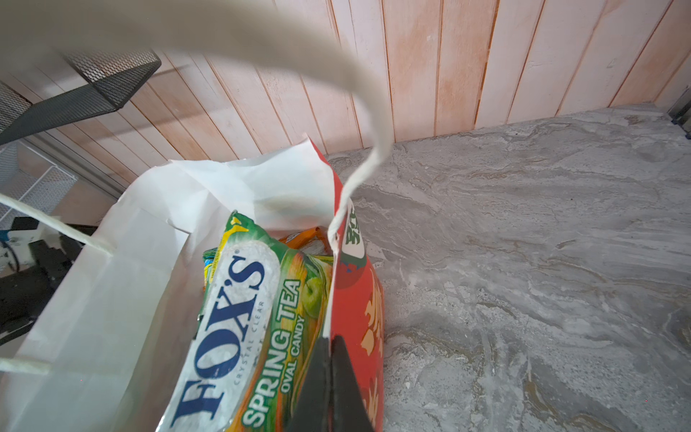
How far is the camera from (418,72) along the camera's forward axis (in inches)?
14.79

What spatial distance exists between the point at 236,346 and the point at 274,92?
0.409 metres

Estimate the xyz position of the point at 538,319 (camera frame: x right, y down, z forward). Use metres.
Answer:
(0.237, 0.113, 0.270)

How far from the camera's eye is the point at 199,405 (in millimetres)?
106

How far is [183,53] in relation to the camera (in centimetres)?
39.6

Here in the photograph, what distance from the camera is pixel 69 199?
0.602 meters

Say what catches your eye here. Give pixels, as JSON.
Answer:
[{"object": "orange packet", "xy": [302, 239]}, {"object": "paper bag", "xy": [357, 299]}]

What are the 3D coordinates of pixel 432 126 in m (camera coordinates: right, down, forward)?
(0.190, -0.148, 0.441)

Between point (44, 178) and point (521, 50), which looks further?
point (44, 178)

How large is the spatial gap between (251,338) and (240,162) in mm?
100

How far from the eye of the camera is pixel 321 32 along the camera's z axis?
0.346 meters

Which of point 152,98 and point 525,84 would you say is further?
point 152,98

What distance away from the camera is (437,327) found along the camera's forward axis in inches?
11.63

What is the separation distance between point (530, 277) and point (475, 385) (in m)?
0.138

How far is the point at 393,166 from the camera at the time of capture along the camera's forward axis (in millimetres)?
448

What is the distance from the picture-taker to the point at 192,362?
0.109 metres

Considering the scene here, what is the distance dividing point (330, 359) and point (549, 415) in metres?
0.297

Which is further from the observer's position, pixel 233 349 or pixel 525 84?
pixel 525 84
